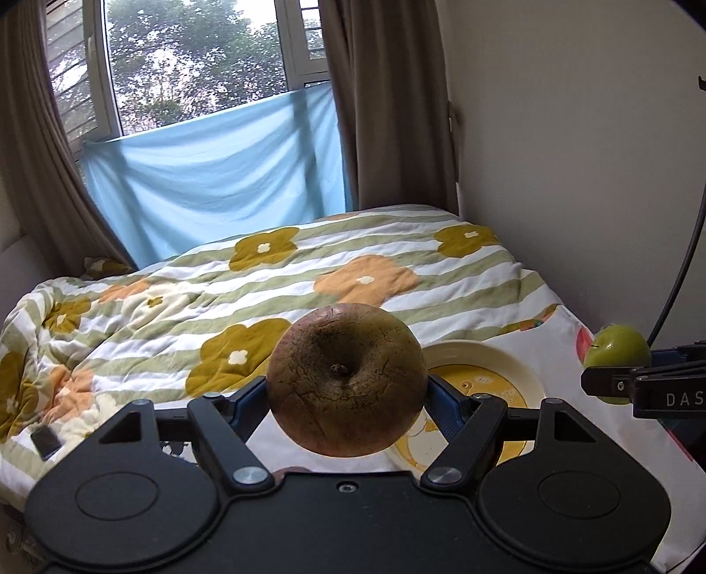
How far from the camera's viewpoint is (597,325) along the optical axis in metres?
0.799

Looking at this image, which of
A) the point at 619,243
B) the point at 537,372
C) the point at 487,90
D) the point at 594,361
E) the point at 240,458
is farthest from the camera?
the point at 487,90

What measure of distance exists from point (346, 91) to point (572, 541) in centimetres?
153.0

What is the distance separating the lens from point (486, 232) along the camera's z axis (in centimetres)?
107.3

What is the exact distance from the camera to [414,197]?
151.3cm

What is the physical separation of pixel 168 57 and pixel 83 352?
52.77 inches

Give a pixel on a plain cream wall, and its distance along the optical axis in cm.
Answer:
(573, 154), 71.2 cm

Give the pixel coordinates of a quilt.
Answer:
(274, 300)

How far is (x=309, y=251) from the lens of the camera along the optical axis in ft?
3.721

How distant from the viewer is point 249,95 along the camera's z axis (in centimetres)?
126.2

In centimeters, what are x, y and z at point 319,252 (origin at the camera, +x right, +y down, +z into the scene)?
(-9.7, -18.3, 111.8)

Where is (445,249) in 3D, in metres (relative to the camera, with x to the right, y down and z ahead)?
(0.320, -0.184, 1.033)

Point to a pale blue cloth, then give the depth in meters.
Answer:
[216,176], 1.409 meters

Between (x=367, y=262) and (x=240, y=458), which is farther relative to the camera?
(x=367, y=262)

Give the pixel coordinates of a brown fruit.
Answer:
[347,379]

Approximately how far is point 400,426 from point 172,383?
2.535 ft

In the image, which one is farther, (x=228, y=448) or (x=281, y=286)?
(x=281, y=286)

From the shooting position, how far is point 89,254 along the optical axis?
135.4 cm

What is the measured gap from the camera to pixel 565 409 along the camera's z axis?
0.083 metres

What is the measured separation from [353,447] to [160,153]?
1.653m

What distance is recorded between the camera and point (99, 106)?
1031 mm

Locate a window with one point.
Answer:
(193, 61)
